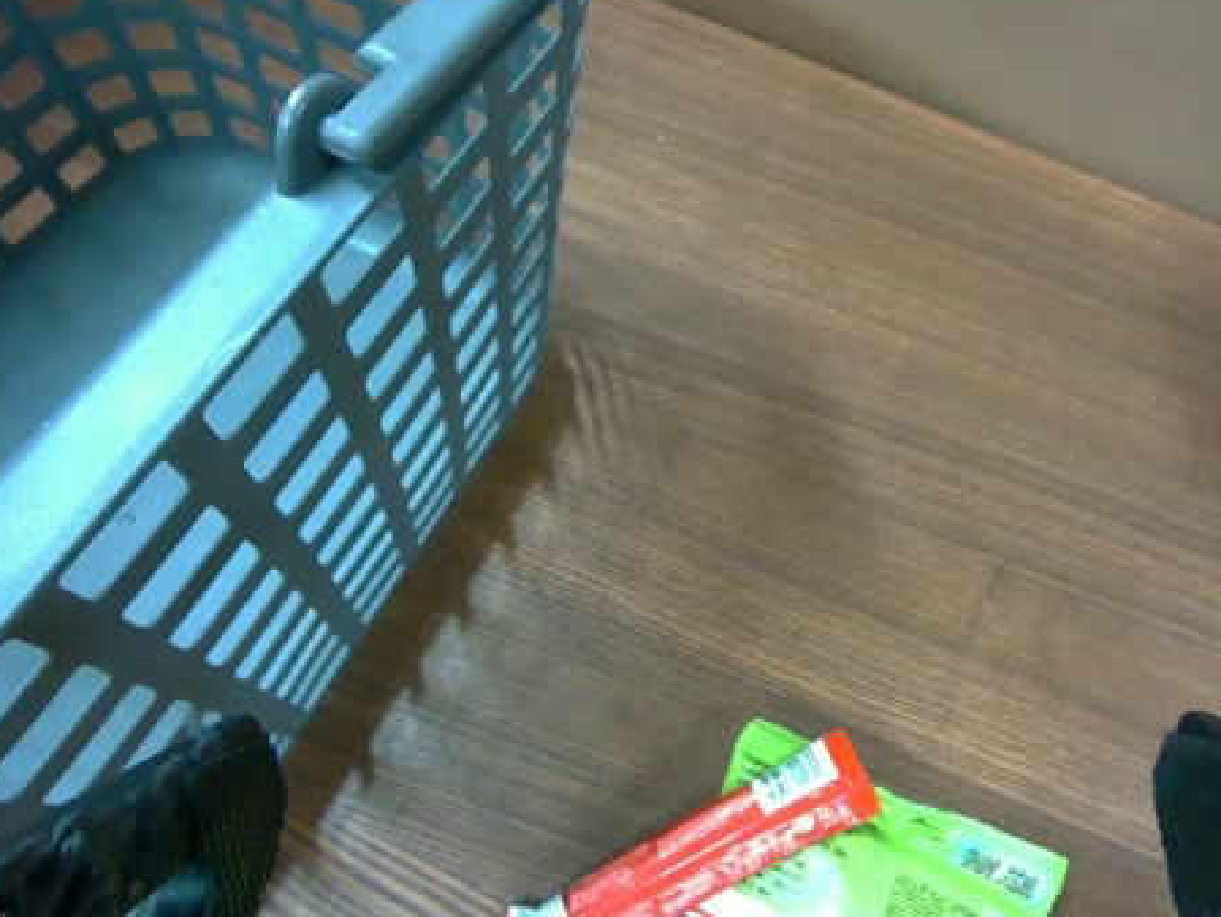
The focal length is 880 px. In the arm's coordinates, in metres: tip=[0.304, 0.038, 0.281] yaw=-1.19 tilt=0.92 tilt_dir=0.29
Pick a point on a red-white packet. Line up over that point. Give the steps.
Red-white packet: at (809, 798)
Going straight down, the gripper lands at: (629, 852)
Error right in the image ≈ 0.067 m
Error up in the image ≈ 0.019 m
Image right, in the arm's axes = (cos(yaw), sin(yaw)) = (cos(-1.19), sin(-1.19)) = (0.372, -0.928)
Image up, in the arm's axes = (-sin(yaw), cos(yaw)) = (0.928, 0.372)
Move = error right × image right + error up × image up = 0.067 × (0.372, -0.928) + 0.019 × (0.928, 0.372) = (0.043, -0.055) m
New position = tip + move = (0.304, 0.038) + (0.043, -0.055) = (0.347, -0.017) m
Length of the move = √(0.043² + (-0.055)²) = 0.070 m
Lined up already (within 0.02 m)? 0.070 ≥ 0.02, so no
